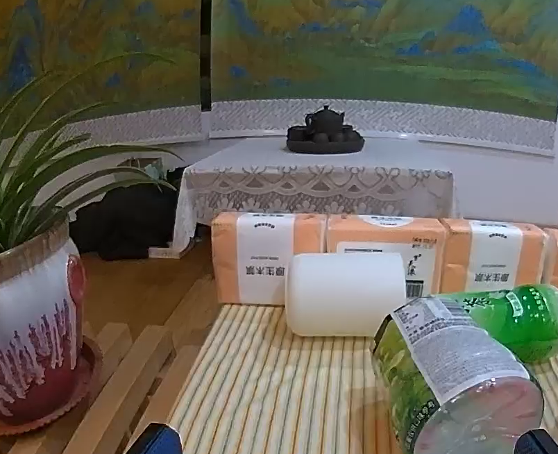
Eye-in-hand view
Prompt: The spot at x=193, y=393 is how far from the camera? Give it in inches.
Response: The depth is 12 in.

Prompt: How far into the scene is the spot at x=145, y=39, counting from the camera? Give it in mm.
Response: I'd say 1697 mm.

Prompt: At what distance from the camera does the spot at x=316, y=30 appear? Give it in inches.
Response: The depth is 63 in.

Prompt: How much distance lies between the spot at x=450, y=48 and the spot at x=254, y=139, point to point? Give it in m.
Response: 0.87 m

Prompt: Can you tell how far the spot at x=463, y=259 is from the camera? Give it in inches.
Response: Roughly 15 in from the viewpoint.

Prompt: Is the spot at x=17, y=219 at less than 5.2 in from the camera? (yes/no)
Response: no

